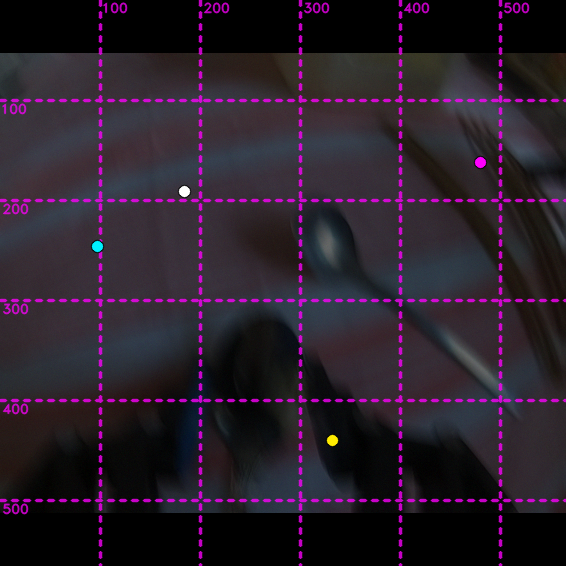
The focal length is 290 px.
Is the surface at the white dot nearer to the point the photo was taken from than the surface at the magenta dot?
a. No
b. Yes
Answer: b.
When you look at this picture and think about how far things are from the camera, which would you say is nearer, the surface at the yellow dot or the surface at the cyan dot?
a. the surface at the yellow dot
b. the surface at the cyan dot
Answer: a.
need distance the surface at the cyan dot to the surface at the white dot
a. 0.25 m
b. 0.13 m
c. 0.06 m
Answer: c.
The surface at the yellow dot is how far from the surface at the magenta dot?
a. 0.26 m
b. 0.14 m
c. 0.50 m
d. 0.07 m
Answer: a.
